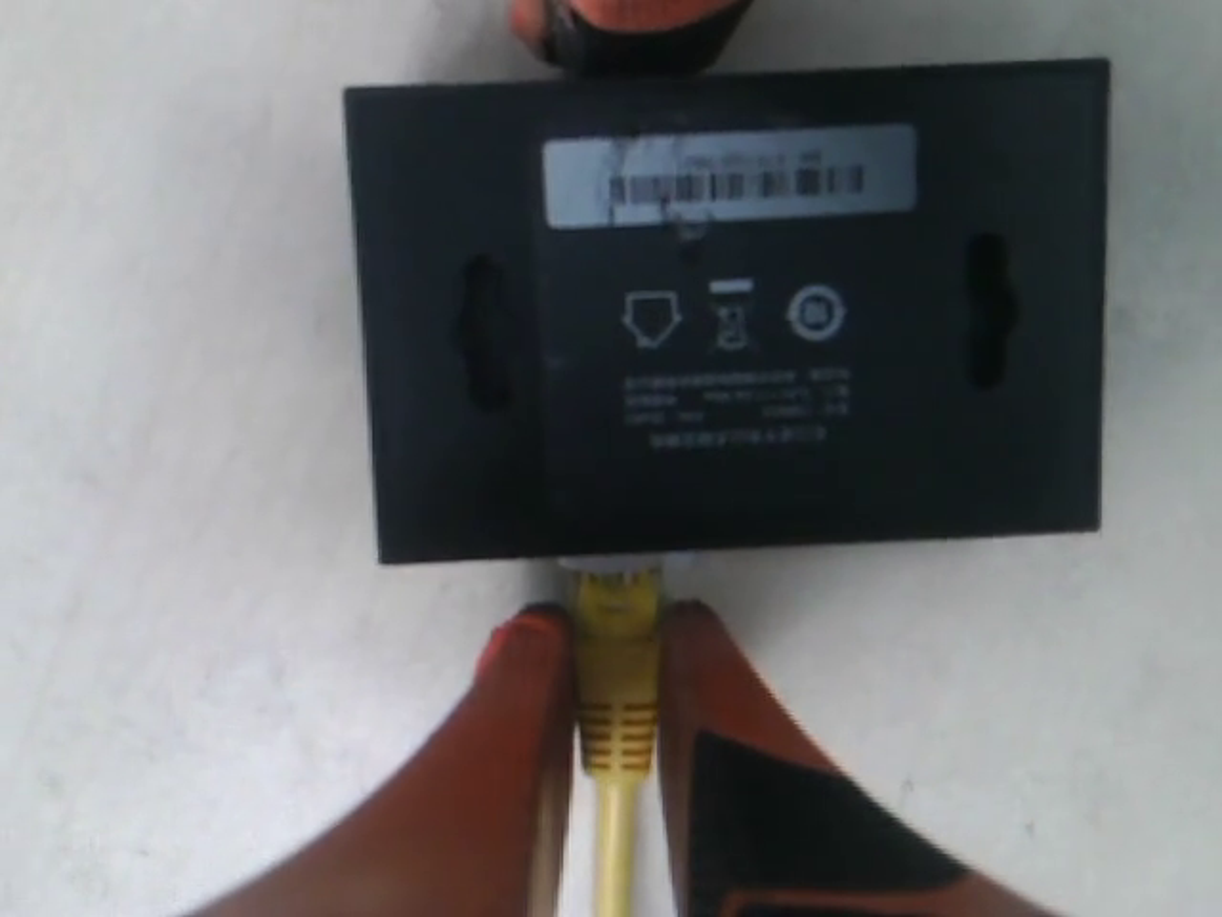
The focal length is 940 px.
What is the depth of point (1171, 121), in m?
0.128
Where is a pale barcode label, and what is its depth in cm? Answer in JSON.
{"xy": [736, 176], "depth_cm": 8.8}
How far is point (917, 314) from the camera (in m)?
0.090
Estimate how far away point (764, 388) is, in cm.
9.0
